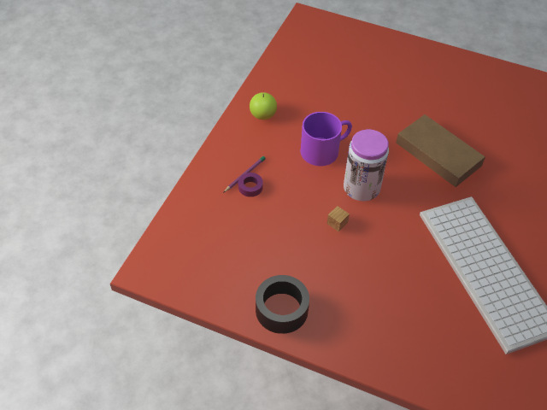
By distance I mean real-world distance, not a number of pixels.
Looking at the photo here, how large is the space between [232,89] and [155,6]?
0.60m

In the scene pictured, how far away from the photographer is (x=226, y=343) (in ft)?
6.89

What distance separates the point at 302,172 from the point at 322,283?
29.8cm

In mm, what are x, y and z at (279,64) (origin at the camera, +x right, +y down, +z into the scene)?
(17, -368, 1890)

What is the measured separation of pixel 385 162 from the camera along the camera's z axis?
153.2 cm

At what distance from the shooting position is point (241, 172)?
166.2cm

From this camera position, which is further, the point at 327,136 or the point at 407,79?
the point at 407,79

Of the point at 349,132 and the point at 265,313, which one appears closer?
the point at 265,313

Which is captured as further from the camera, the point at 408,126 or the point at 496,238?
the point at 408,126

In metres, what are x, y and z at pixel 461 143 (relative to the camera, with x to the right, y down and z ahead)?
(0.438, -0.143, 1.683)

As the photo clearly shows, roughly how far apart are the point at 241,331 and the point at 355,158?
432 millimetres

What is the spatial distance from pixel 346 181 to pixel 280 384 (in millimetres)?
717

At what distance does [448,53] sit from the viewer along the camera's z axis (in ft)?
6.33

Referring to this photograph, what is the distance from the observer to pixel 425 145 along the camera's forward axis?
1.68 meters

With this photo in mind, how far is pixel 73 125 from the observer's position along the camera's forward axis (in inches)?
103.12

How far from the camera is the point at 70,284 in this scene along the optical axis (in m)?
2.21

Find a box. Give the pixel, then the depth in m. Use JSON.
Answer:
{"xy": [440, 150], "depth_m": 1.669}

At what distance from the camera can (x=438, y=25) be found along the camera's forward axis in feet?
9.88
